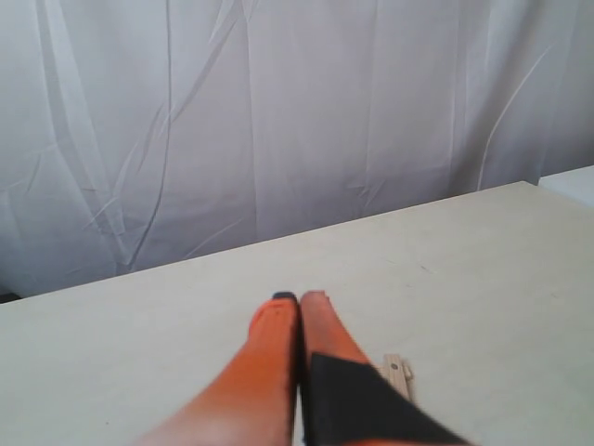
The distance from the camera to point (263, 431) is 0.061 m.
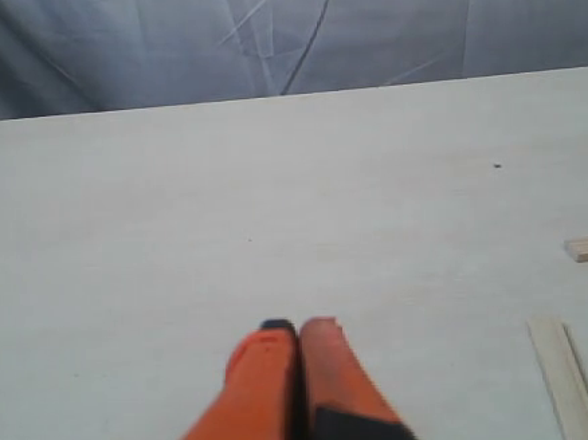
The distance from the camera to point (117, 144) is 0.609 m.
